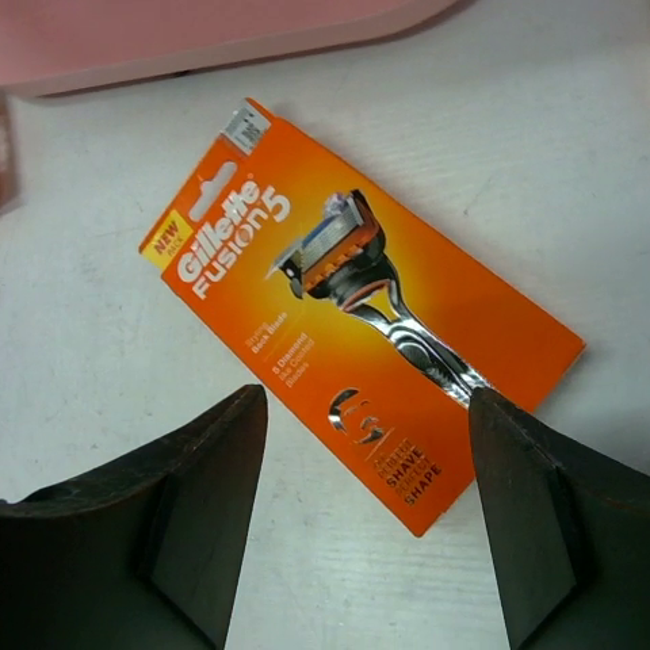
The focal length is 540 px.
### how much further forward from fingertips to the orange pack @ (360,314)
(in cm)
6.5 centimeters.

